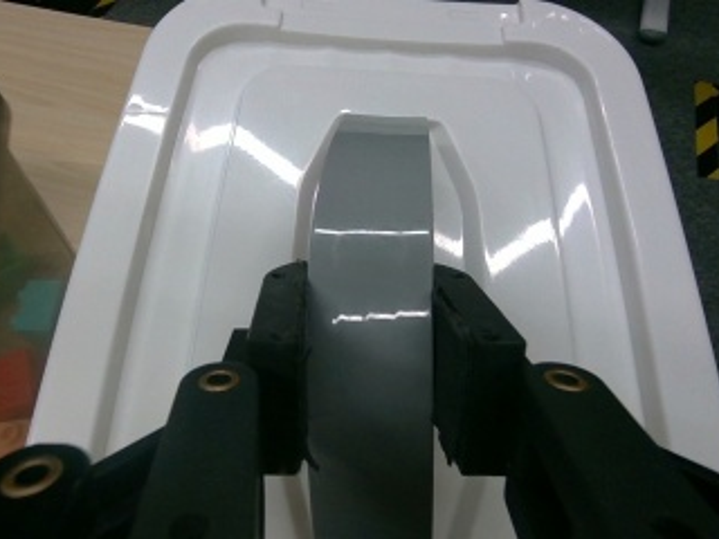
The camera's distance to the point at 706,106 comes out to 1328 millimetres.
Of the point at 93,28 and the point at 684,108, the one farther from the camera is the point at 684,108.
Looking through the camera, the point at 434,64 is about 187 millimetres away.
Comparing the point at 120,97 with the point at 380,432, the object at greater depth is the point at 120,97.
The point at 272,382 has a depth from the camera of 74 millimetres.
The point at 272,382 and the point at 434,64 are 153 millimetres apart.
